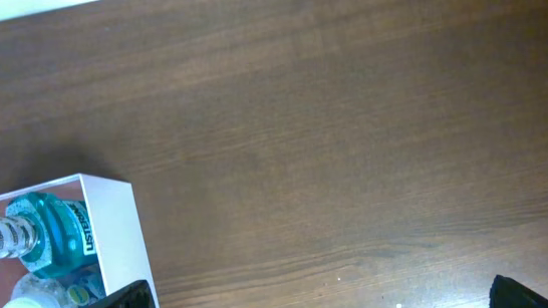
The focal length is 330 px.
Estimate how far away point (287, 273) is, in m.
0.40
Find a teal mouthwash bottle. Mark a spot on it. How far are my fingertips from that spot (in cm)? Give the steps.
Where the fingertips would meet: at (309, 298), depth ≈ 9.5 cm
Teal mouthwash bottle: at (42, 235), depth ≈ 27.8 cm
Forward = object depth - fingertip depth = 27.8 - 9.5 = 18.3 cm
Right of the fingertips ≈ -23.0 cm
Down from the fingertips ≈ 1.3 cm
Straight-line distance = √(forward² + right² + down²) = √(18.3² + (-23.0)² + 1.3²) = 29.4 cm
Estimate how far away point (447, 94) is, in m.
0.43
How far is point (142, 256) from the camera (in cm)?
38.6
